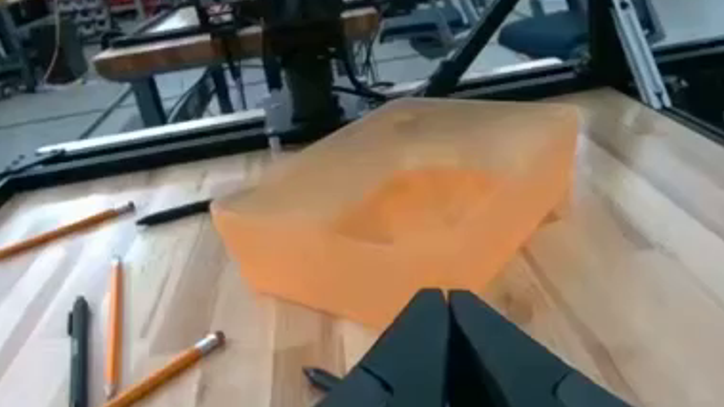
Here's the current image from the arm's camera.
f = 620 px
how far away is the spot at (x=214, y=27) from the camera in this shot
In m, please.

1.760 metres

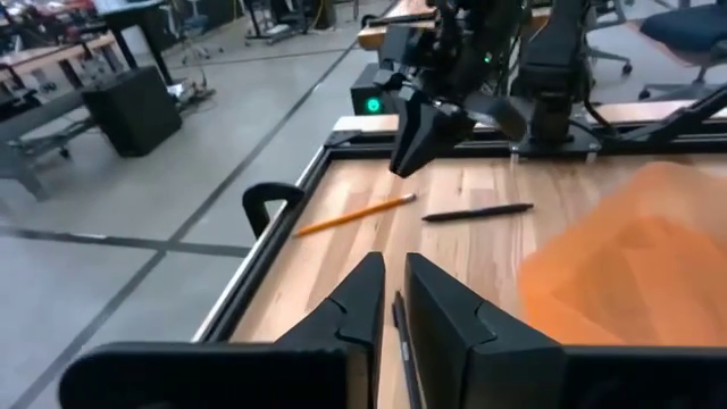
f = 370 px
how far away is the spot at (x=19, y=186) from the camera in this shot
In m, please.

3.044 metres

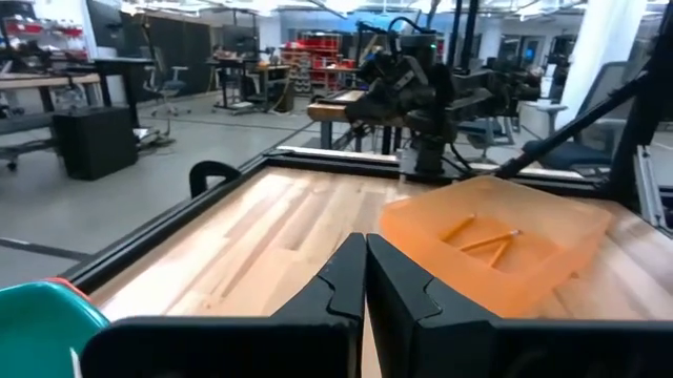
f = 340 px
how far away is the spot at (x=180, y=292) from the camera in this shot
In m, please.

0.374 metres

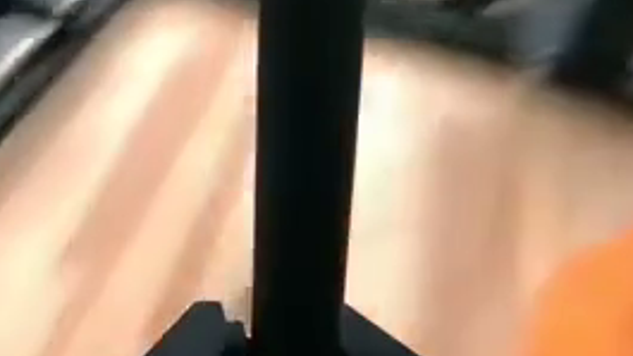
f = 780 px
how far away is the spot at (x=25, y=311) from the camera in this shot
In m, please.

0.349 metres

